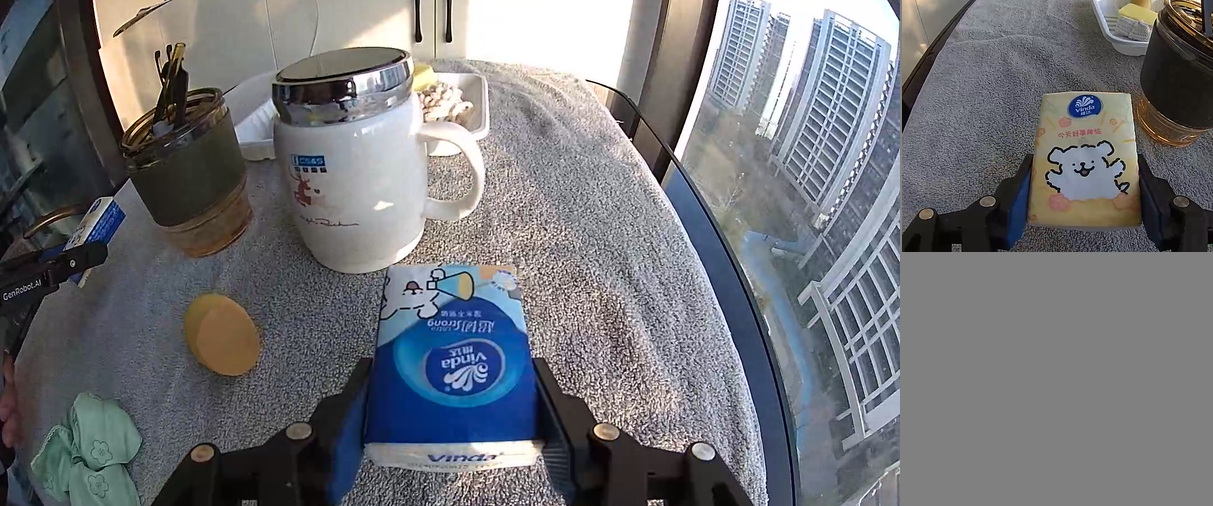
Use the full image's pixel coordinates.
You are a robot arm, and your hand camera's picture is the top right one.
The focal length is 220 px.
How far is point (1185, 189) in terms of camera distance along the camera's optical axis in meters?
0.152

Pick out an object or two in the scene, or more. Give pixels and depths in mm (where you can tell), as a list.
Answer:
- towel-covered table (1000, 77): 233 mm
- white tray (1109, 21)
- yellow Vinda tissue pack (1084, 157): 103 mm
- dark sleeve (1199, 80): 109 mm

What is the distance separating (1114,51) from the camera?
26.2cm

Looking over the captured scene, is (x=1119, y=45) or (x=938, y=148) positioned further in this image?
(x=1119, y=45)

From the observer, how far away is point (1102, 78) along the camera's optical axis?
9.08 inches

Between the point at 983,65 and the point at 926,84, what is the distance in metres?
0.079

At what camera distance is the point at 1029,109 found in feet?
0.668

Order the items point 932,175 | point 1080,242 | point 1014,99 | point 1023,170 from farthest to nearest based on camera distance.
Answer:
point 1014,99
point 932,175
point 1080,242
point 1023,170

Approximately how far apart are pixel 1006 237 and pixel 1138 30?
0.286 metres

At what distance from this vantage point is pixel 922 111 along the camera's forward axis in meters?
0.207

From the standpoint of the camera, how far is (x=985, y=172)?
167 mm

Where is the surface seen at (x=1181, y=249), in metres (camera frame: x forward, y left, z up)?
(0.052, -0.037, -0.040)

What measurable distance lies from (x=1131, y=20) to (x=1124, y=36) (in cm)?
2.6

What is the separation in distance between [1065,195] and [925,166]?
145 mm

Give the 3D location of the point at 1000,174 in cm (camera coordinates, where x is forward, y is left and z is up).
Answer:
(16.6, 4.5, -3.9)

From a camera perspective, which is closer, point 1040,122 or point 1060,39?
point 1040,122

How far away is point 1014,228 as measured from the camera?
78mm

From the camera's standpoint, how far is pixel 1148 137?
0.183 metres
